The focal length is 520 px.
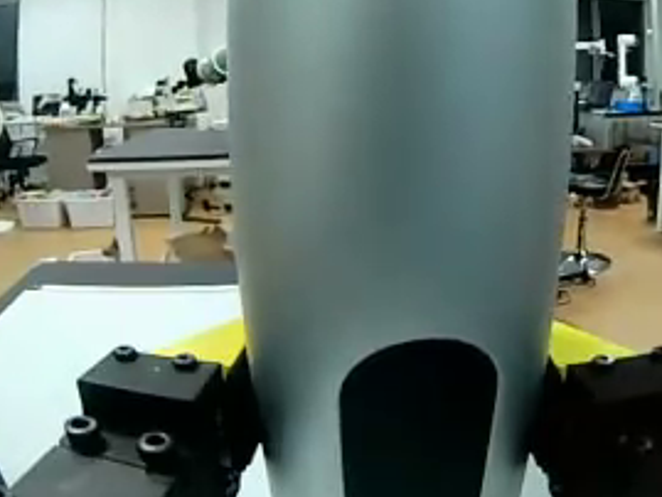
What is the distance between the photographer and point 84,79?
193.12 inches

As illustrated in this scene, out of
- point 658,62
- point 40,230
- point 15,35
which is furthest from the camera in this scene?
point 15,35

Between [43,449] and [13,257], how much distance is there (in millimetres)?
3176

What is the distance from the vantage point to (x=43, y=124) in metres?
3.697

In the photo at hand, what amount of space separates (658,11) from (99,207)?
5.479 meters

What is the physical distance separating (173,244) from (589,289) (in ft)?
6.768

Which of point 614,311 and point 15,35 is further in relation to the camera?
point 15,35

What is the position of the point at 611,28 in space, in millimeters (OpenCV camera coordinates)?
(2937, -2220, 4515)

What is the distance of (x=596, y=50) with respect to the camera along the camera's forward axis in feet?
14.737

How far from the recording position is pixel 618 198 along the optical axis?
12.518 feet

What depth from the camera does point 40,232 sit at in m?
3.489

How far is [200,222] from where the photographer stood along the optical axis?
11.464ft

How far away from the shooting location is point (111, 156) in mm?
1699

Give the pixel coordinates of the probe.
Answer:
[402,225]

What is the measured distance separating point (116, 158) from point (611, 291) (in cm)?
225.1

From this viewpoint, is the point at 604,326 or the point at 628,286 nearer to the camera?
the point at 604,326

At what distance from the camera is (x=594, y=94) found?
3.990 metres

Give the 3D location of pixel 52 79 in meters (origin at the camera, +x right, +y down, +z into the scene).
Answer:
(-3.076, -1.625, 4.867)
